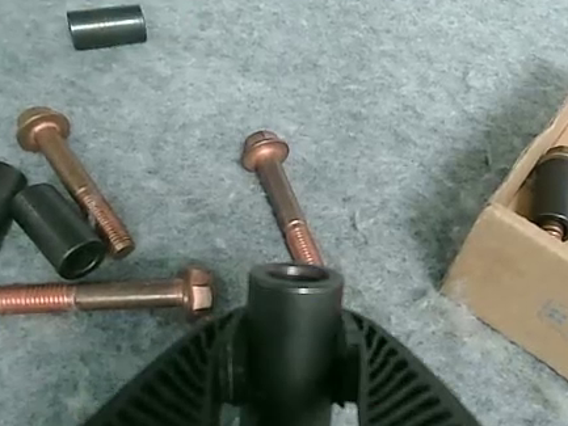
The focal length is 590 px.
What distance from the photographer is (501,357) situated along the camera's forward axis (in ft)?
0.666

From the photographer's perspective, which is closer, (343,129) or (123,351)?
(123,351)

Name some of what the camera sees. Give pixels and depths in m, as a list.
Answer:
- black sleeve (291, 302): 0.117 m

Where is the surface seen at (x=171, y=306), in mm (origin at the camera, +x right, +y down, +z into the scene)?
(-38, 31, 201)

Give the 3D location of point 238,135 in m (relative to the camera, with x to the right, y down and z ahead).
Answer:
(-0.020, -0.034, 0.262)

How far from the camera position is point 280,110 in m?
0.275

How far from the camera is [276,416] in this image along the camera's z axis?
11.9cm

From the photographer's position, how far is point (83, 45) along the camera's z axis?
0.285 metres

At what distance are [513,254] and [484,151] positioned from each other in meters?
0.101

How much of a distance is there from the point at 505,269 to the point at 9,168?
17.8 centimetres

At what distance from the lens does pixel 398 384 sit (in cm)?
10.3

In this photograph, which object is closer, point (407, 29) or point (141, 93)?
point (141, 93)

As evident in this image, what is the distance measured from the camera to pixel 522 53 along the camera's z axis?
0.326 m

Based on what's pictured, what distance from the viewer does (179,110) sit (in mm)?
269

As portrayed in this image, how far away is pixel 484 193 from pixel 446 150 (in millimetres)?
29

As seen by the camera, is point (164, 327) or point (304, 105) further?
point (304, 105)

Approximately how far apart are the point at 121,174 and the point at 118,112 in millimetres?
38

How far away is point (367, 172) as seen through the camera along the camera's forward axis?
0.837 feet
